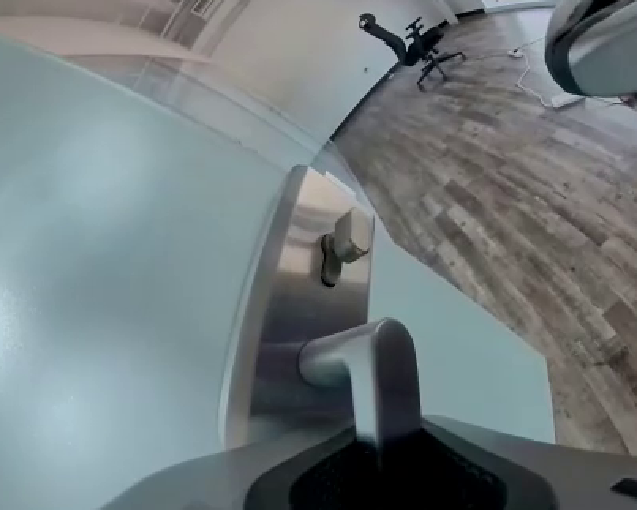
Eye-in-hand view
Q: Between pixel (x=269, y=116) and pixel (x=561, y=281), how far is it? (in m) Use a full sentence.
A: The distance of pixel (x=561, y=281) from pixel (x=269, y=116) is about 2.7 m.
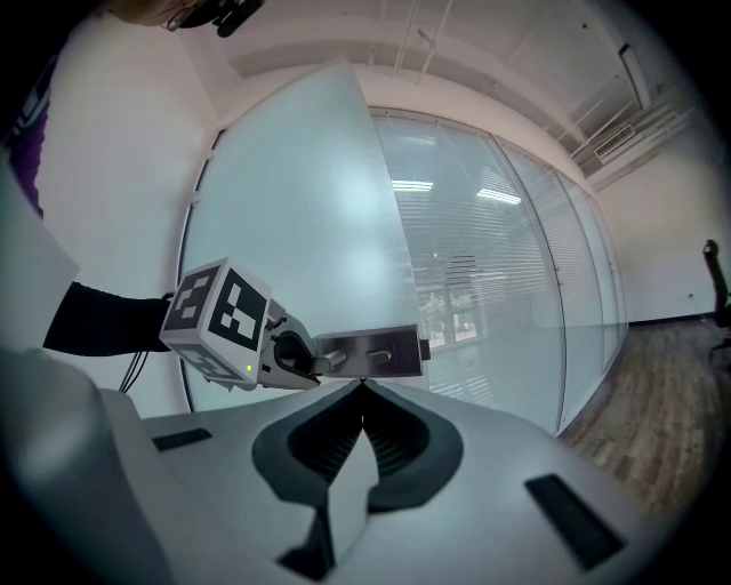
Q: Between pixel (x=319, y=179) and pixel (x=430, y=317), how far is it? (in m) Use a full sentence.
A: The distance of pixel (x=430, y=317) from pixel (x=319, y=179) is about 0.6 m.
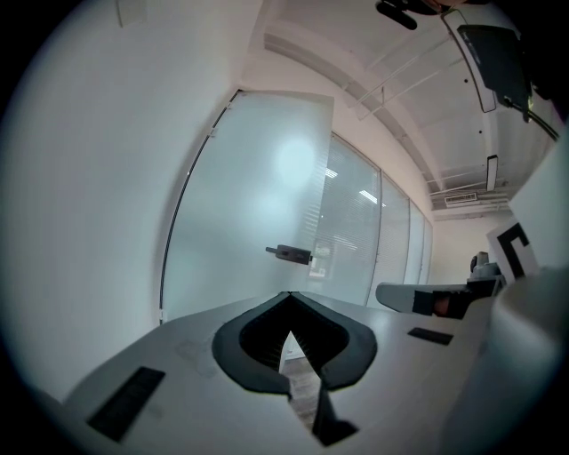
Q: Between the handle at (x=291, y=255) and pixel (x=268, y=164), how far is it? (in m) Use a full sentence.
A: The distance of pixel (x=268, y=164) from the handle at (x=291, y=255) is about 0.5 m.
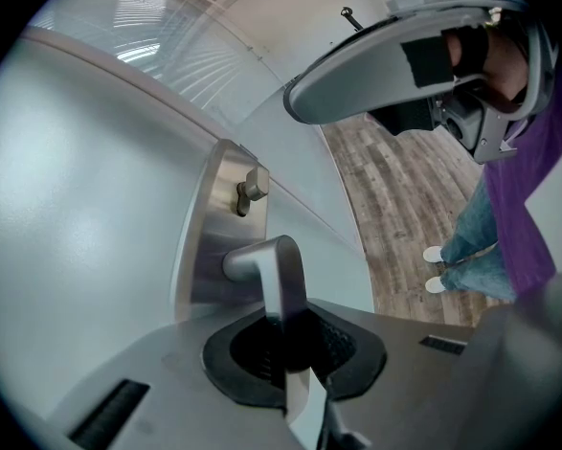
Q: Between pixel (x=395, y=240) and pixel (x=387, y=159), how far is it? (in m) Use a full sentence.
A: The distance of pixel (x=387, y=159) from pixel (x=395, y=240) is about 0.7 m.
